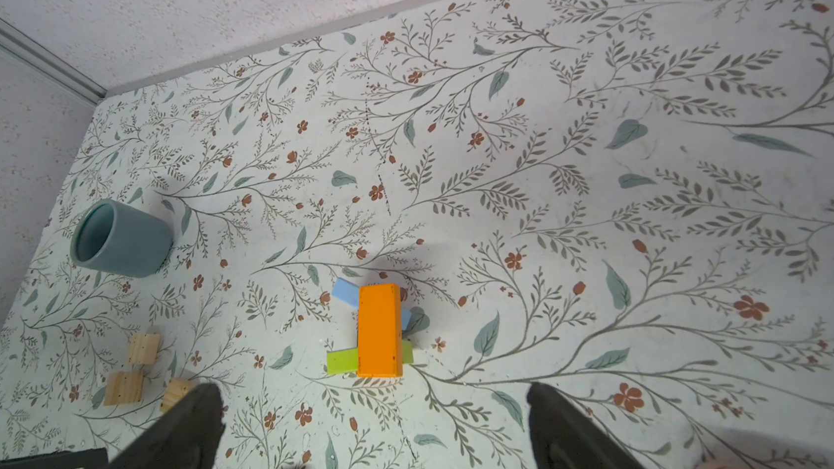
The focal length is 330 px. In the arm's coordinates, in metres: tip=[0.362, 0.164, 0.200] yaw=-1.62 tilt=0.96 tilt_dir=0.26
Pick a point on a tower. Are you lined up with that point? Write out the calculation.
Tower: at (379, 329)
Spot straight below the gripper: (472, 386)
Gap right in the image ≈ -0.050 m
Gap up in the image ≈ 0.035 m
Image right, in the arm's axes = (cos(yaw), sin(yaw)) = (cos(-1.62), sin(-1.62)) = (-0.049, -0.999)
Image up, in the arm's axes = (-sin(yaw), cos(yaw)) = (0.999, -0.049)
Move = gap right × image right + gap up × image up = -0.050 × (-0.049, -0.999) + 0.035 × (0.999, -0.049) = (0.037, 0.048) m
Goal = tip + move = (0.362, 0.164) + (0.037, 0.048) = (0.399, 0.212) m
Length of the move = √(0.037² + 0.048²) = 0.061 m
Lined up (within 0.02 m)? 0.061 ≥ 0.02, so no
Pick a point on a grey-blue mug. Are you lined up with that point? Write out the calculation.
Grey-blue mug: at (122, 239)
Spot straight below the gripper: (472, 386)
Gap right in the image ≈ -0.353 m
Gap up in the image ≈ 0.141 m
Image right, in the arm's axes = (cos(yaw), sin(yaw)) = (cos(-1.62), sin(-1.62)) = (-0.049, -0.999)
Image up, in the arm's axes = (-sin(yaw), cos(yaw)) = (0.999, -0.049)
Move = gap right × image right + gap up × image up = -0.353 × (-0.049, -0.999) + 0.141 × (0.999, -0.049) = (0.158, 0.346) m
Goal = tip + move = (0.362, 0.164) + (0.158, 0.346) = (0.520, 0.510) m
Length of the move = √(0.158² + 0.346²) = 0.380 m
Lined up (within 0.02 m)? 0.380 ≥ 0.02, so no
